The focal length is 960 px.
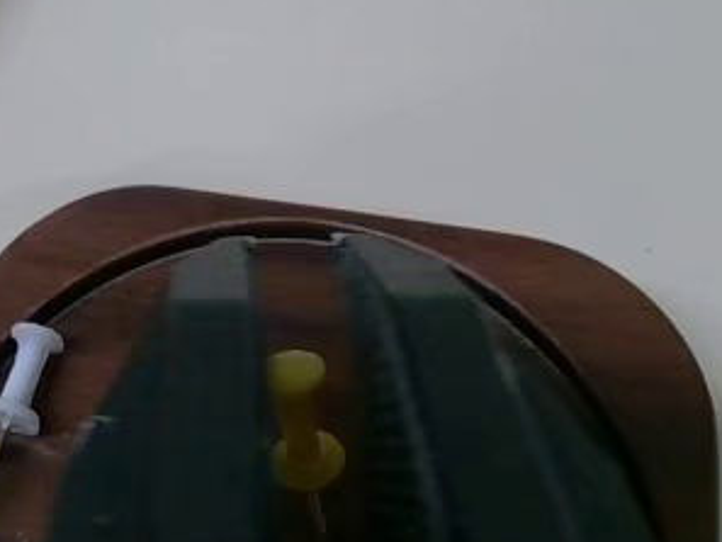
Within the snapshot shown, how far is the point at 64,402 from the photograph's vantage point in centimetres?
12.2

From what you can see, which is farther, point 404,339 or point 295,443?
point 295,443

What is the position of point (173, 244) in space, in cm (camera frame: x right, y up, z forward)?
(-2.6, 0.4, 13.3)

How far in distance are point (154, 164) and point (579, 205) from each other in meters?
0.066

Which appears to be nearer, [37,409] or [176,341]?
[176,341]

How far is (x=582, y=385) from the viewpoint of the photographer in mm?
121

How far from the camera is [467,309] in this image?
0.080 meters

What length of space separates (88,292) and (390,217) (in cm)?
4.6

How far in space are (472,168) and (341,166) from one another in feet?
0.065

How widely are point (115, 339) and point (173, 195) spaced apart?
0.080 feet

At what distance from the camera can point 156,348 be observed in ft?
0.244

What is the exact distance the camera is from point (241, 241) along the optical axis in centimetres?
9.6

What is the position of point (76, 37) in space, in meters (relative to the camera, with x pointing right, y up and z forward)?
(-0.052, 0.043, 0.168)

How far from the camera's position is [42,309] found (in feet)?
0.418

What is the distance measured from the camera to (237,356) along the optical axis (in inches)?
2.89

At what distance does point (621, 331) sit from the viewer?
0.123 metres

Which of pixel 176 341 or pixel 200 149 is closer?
pixel 176 341

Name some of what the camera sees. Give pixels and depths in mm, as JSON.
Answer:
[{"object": "reddish-brown tray", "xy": [601, 302], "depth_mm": 125}, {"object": "yellow pushpin", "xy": [302, 419], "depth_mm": 103}]
